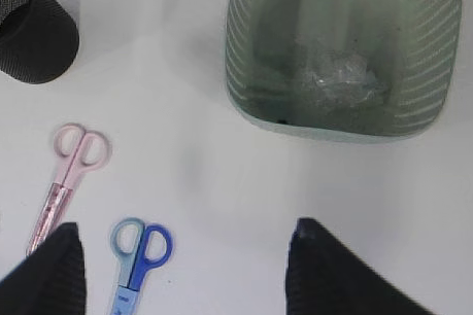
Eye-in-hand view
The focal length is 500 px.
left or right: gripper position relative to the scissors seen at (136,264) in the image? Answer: right
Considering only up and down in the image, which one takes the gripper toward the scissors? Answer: down
